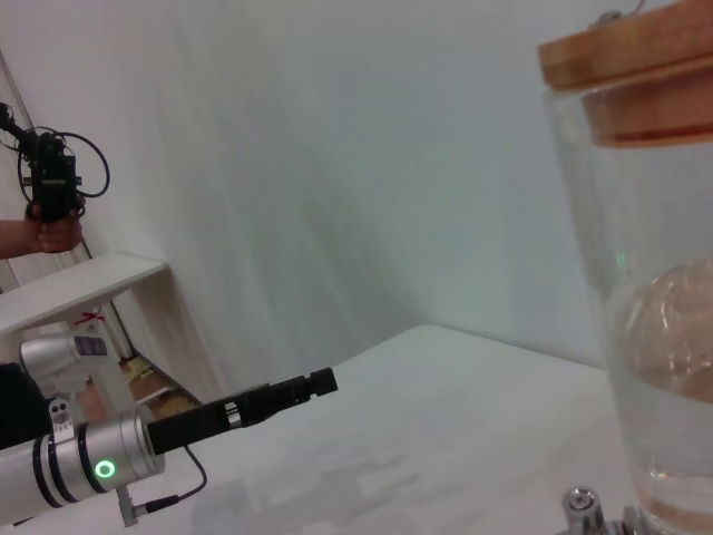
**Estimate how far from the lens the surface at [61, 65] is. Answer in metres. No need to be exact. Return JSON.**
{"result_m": 2.29}

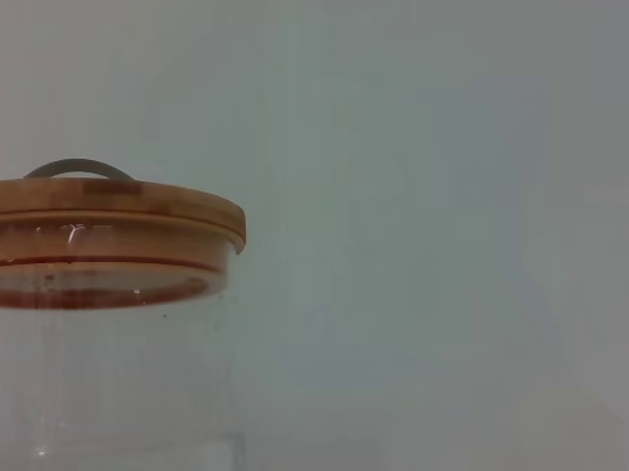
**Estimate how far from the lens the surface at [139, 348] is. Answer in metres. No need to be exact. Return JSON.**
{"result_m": 0.39}

